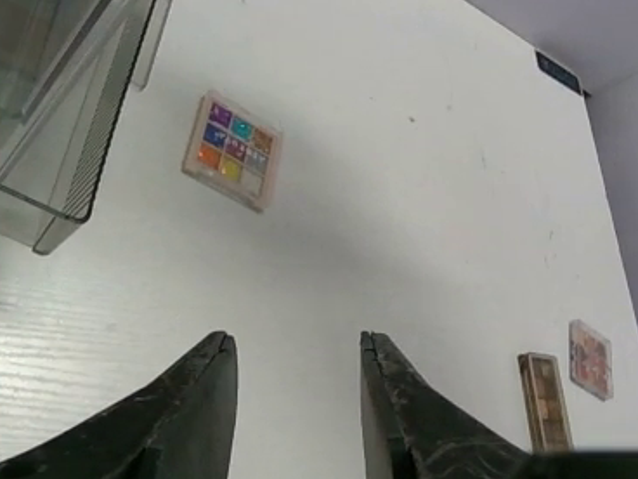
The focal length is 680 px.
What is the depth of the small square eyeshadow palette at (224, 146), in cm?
52.5
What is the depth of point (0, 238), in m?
0.382
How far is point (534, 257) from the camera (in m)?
0.751
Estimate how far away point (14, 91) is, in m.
0.237
